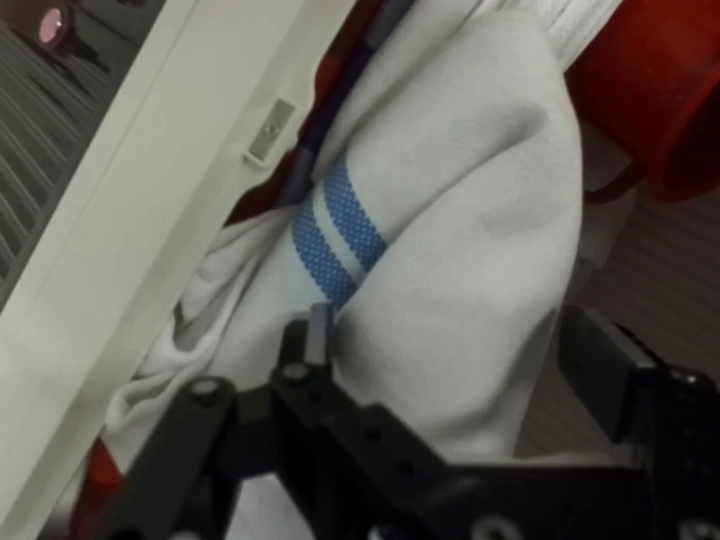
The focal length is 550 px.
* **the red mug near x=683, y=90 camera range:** 17 cm
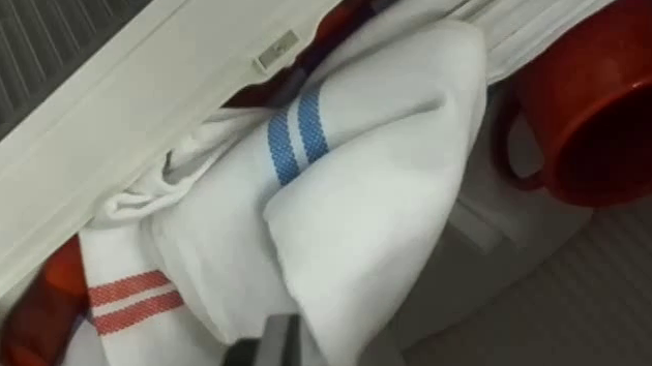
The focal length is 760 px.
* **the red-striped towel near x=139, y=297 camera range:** 36 cm
